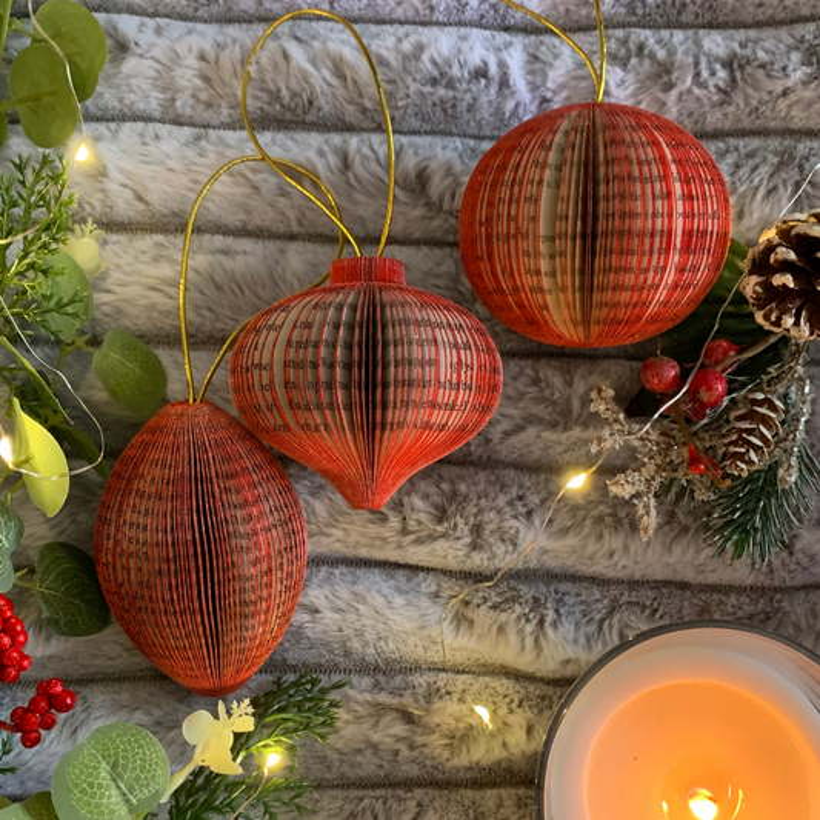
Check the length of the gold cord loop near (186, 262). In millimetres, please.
roughly 68 millimeters
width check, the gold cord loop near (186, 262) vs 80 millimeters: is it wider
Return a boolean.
false
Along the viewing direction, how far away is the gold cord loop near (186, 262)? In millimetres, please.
roughly 302 millimeters
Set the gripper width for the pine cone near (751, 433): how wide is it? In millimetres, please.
roughly 13 millimeters
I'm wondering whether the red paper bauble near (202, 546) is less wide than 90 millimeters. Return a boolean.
true
